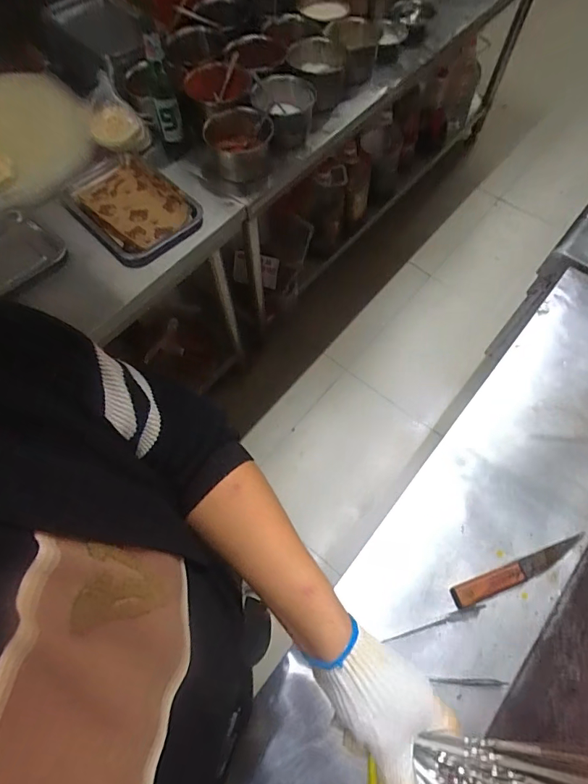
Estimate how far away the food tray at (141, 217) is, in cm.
97.2
